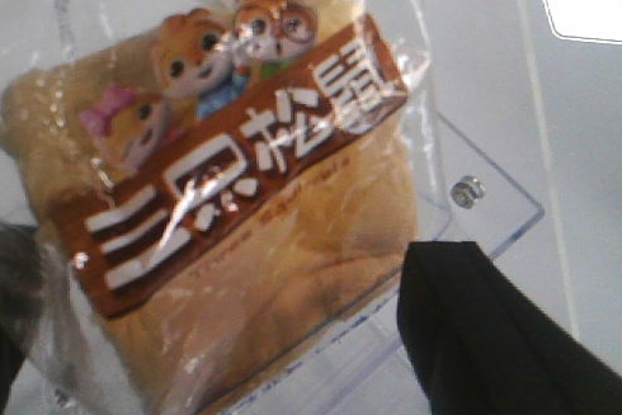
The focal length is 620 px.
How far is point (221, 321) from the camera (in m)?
0.11
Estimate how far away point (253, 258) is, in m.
0.11
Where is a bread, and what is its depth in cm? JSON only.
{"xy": [281, 256], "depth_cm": 11.0}
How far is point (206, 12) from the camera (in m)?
0.10
